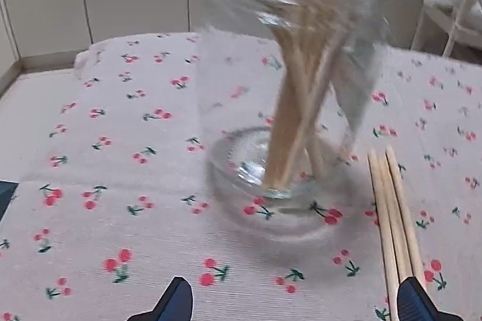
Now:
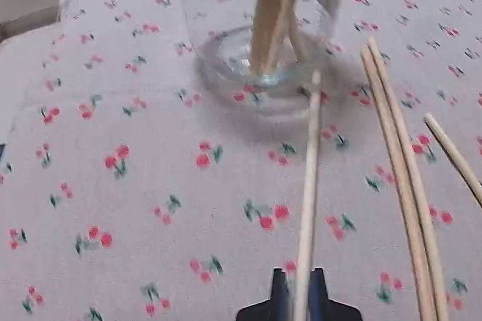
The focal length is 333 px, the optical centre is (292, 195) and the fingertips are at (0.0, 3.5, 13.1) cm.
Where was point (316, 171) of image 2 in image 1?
[325, 301]
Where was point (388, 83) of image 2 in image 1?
[404, 200]
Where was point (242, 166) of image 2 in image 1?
[247, 291]
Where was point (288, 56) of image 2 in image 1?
[303, 166]
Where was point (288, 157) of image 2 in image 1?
[297, 284]
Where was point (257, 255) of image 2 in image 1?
out of view
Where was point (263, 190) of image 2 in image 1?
[267, 318]
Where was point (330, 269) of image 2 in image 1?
out of view
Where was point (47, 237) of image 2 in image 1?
out of view
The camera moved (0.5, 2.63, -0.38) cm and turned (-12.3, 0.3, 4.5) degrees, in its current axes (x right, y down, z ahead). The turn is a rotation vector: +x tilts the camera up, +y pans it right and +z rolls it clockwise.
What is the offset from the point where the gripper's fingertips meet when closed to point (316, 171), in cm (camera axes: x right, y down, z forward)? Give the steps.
Same point in image 1: (325, 301)
Lens distortion: too large to triangulate
Depth ≈ 15.7 cm
Right of the camera = (x − centre x) × depth ÷ focal length = (316 − 292) × 15.7 ÷ 333 = 1.1 cm
Down from the camera = (y − centre y) × depth ÷ focal length = (171 − 195) × 15.7 ÷ 333 = -1.1 cm
From the fingertips = (right, down, depth) − fingertips = (1.1, -1.1, 15.7) − (0.0, 3.5, 13.1) = (1.1, -4.6, 2.6) cm
Is that point where the fingertips would close? no
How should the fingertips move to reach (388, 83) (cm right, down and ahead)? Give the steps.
Same point in image 1: (404, 200)
Lens distortion: too large to triangulate
Depth ≈ 18.8 cm
Right of the camera ≈ 5.8 cm
Down from the camera ≈ -6.8 cm
From the fingertips = (right, down, depth) − fingertips = (5.8, -6.8, 18.8) − (0.0, 3.5, 13.1) = (5.8, -10.3, 5.7) cm
Is that point where the fingertips would close? no
